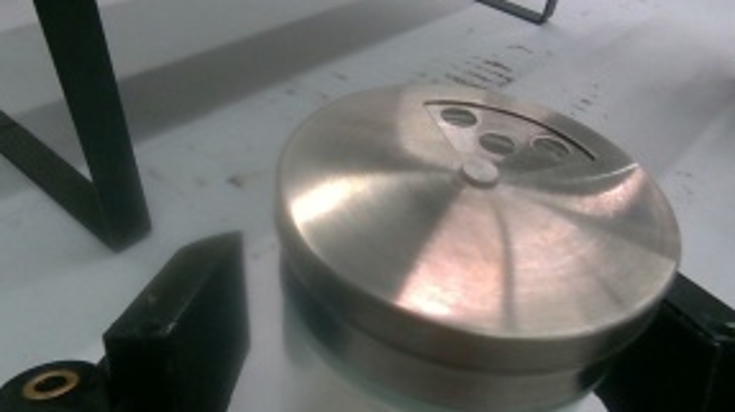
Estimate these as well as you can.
### With the gripper opened to 2.8 cm, will the shiny metal lid fit between the fingers? Return a boolean.
False

